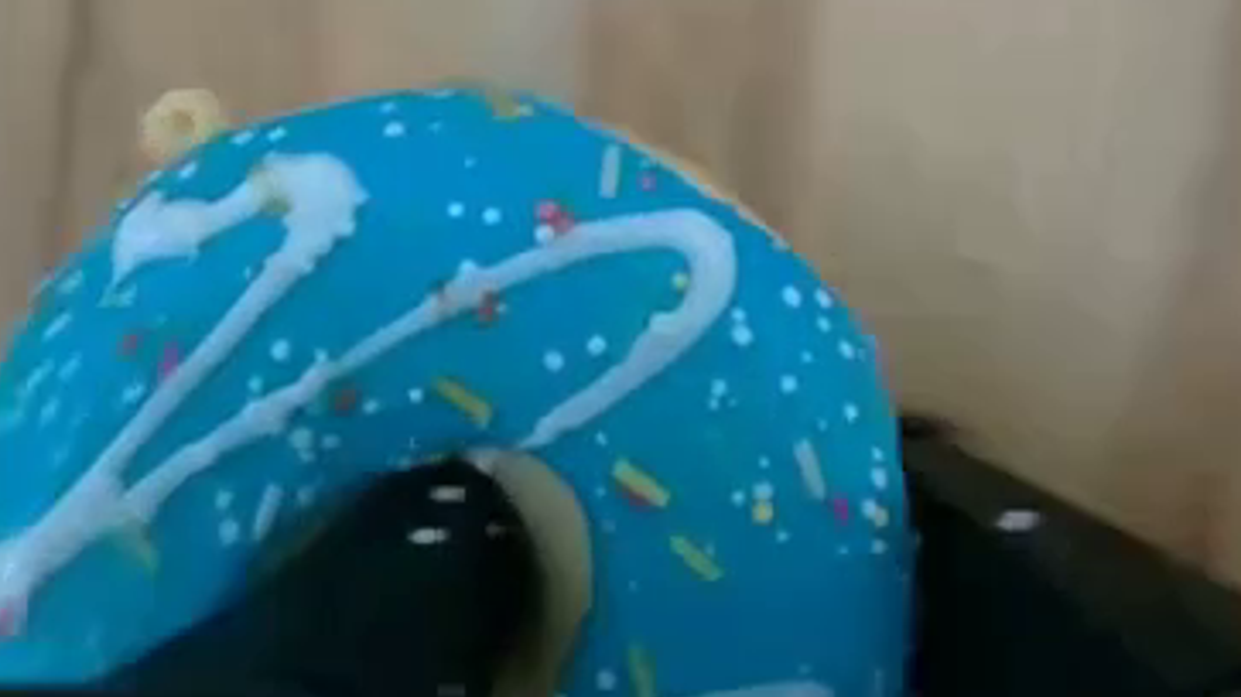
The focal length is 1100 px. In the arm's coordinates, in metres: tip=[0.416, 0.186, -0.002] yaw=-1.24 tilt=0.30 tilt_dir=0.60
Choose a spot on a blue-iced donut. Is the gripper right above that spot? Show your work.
Blue-iced donut: pixel (678, 421)
Going straight down, the gripper lands at: (688, 458)
Gap right in the picture ≈ -0.001 m
Gap up in the picture ≈ 0.009 m
Picture right, in the arm's axes = (cos(yaw), sin(yaw)) = (cos(-1.24), sin(-1.24)) = (0.325, -0.946)
Picture up, in the arm's axes = (-sin(yaw), cos(yaw)) = (0.946, 0.325)
Move = gap right × picture right + gap up × picture up = -0.001 × (0.325, -0.946) + 0.009 × (0.946, 0.325) = (0.008, 0.004) m
Goal = tip + move = (0.416, 0.186) + (0.008, 0.004) = (0.424, 0.190) m
Distance to move = √(0.008² + 0.004²) = 0.009 m
Lined up (within 0.02 m)? 0.009 < 0.02, so yes
